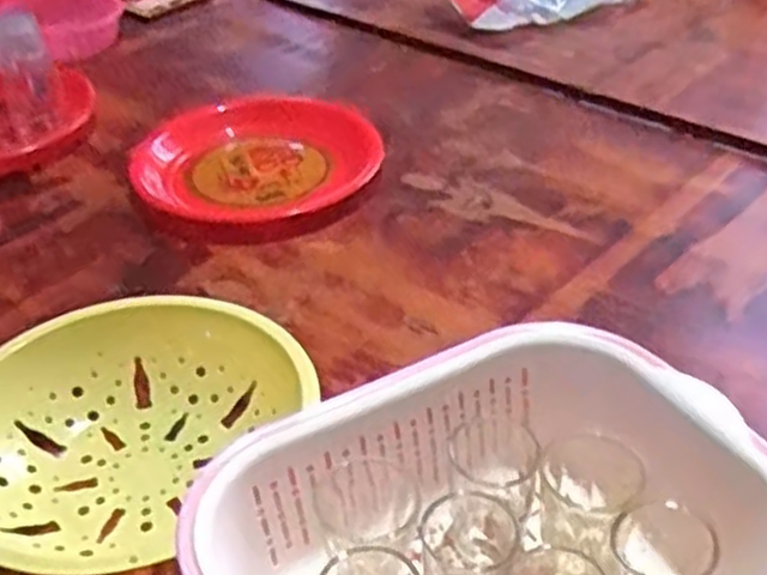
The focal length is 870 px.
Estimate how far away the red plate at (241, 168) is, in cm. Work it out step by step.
Endpoints: (128, 158), (384, 158)
Real size ~ 27.1 cm
Apparent size = 384 - 128 = 256 px
Depth = focal length * real size / apparent size = 870 * 27.1 / 256 = 92.1 cm
